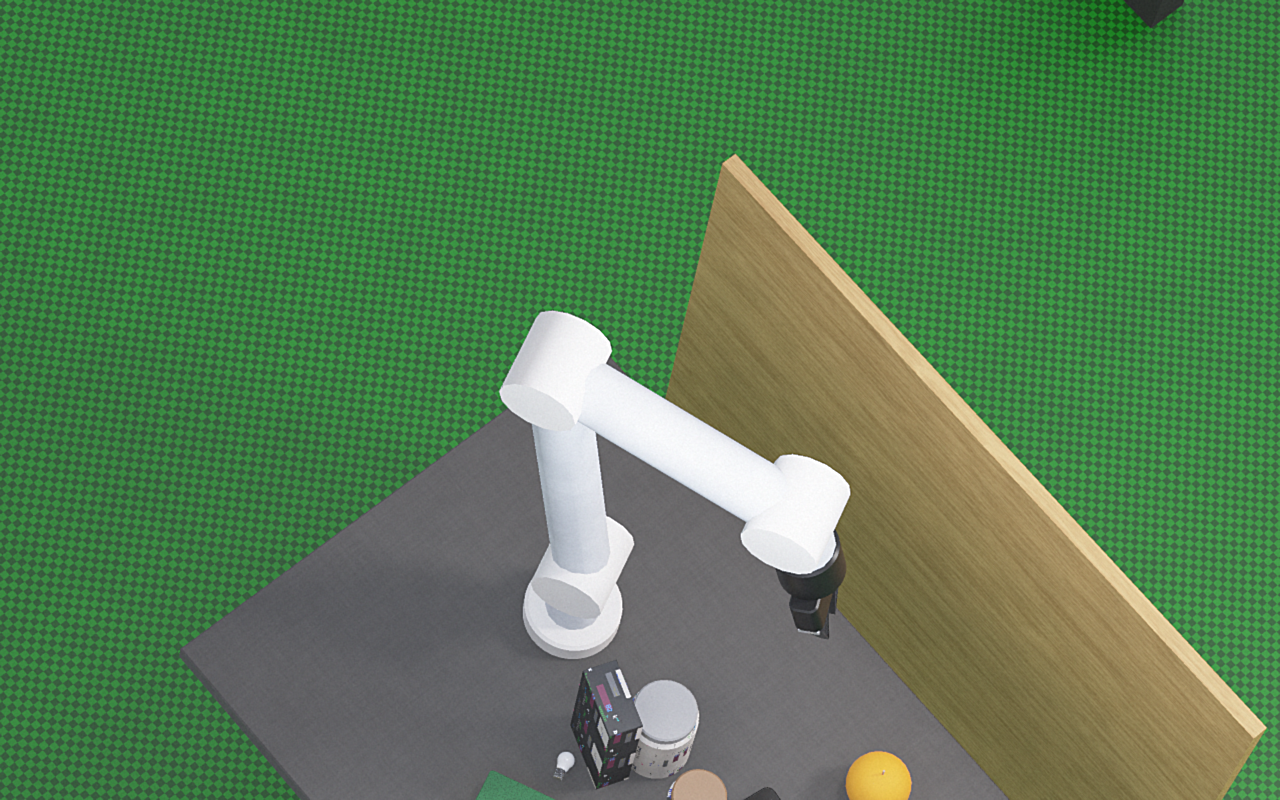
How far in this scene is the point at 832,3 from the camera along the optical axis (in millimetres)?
6802

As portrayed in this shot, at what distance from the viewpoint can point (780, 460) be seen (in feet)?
16.306

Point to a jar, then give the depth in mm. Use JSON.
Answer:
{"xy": [664, 728], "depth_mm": 5292}

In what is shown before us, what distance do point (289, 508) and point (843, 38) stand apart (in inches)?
42.82

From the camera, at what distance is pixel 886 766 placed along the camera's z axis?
535.8 centimetres

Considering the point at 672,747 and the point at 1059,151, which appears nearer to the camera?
the point at 672,747

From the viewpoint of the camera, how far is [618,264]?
6.597 metres

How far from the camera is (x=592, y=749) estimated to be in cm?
533.4

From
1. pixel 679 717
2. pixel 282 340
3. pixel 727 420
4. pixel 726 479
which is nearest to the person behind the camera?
pixel 726 479

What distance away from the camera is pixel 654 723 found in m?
5.293

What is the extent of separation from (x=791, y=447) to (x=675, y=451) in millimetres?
907

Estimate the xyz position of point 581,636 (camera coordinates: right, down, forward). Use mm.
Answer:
(-67, 272, 5423)

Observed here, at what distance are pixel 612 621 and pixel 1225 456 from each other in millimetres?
1424

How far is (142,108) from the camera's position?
6627 mm

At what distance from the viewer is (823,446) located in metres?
5.723

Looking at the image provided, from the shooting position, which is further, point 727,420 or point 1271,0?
point 1271,0

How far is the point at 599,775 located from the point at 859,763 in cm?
29.7

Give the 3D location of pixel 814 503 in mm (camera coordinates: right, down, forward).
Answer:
(183, 108, 4933)
